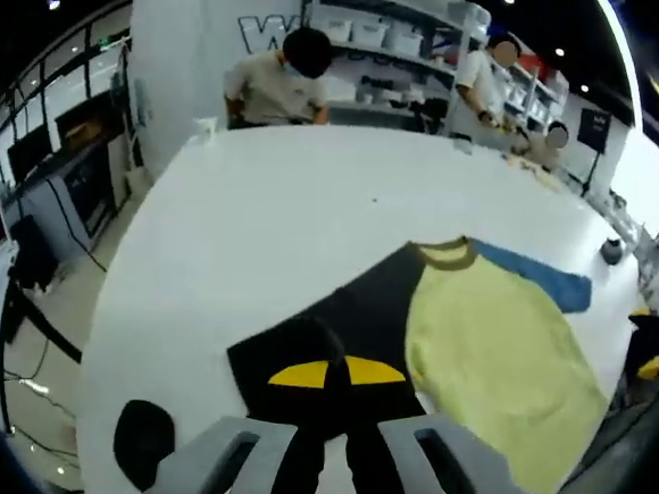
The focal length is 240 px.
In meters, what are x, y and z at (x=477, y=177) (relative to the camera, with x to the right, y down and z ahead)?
(0.494, -0.235, 0.678)

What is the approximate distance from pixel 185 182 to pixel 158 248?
0.227 meters

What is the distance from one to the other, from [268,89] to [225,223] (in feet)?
3.012

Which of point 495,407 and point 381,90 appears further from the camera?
point 381,90

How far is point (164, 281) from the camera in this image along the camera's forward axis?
0.271m

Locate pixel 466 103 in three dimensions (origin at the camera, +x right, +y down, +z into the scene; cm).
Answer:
(84.1, -89.0, 112.7)

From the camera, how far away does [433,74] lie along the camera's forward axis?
7.217ft

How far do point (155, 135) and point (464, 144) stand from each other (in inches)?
94.92

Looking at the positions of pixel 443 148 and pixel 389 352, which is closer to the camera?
pixel 389 352

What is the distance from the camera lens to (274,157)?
1.950ft

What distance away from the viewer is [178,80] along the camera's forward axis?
1.438 m

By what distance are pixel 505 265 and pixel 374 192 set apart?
296 mm

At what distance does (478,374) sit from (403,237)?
0.786ft

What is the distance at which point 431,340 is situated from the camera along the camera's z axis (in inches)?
9.26

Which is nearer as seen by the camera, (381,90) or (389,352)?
(389,352)

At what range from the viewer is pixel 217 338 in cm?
22.5

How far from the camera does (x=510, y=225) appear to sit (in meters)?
0.469

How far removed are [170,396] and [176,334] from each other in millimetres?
74

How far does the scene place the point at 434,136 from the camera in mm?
1031

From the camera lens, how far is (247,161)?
1.850ft

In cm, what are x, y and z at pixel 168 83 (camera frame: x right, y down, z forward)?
(-140.7, -145.3, 140.5)

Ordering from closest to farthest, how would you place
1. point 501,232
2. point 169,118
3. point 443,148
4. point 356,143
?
point 501,232, point 356,143, point 443,148, point 169,118

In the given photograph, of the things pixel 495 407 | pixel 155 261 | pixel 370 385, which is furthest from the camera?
pixel 155 261
